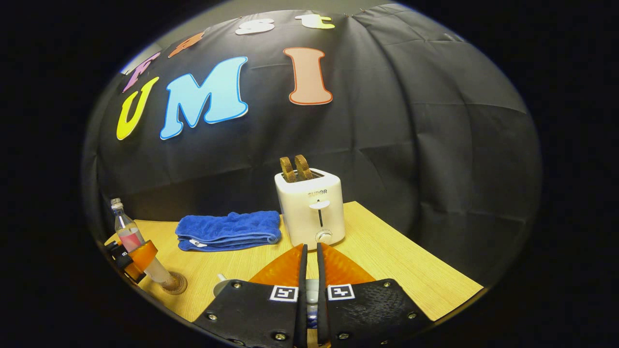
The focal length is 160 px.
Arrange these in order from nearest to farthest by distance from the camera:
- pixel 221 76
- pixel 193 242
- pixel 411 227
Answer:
pixel 193 242, pixel 221 76, pixel 411 227

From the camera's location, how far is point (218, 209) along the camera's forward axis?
46.3 centimetres

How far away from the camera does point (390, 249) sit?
258mm

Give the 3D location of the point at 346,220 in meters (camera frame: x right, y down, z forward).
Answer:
(0.107, 0.139, 0.432)

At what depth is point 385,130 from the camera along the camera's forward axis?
483 mm

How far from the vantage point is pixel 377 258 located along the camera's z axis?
0.240 m

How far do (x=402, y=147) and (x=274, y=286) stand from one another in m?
0.550

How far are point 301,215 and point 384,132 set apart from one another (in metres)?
0.440

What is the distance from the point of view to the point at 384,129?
0.485m

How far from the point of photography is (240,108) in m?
0.402

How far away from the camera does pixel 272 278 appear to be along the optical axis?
0.270 feet

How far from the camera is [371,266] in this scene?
22.3cm

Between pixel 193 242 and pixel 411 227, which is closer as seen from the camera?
pixel 193 242

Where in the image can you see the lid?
[312, 289]

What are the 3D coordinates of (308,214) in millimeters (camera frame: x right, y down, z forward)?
(-2, 77, 284)

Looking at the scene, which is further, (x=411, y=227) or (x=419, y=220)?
(x=411, y=227)

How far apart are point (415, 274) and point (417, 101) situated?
540mm

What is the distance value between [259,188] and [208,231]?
0.233m
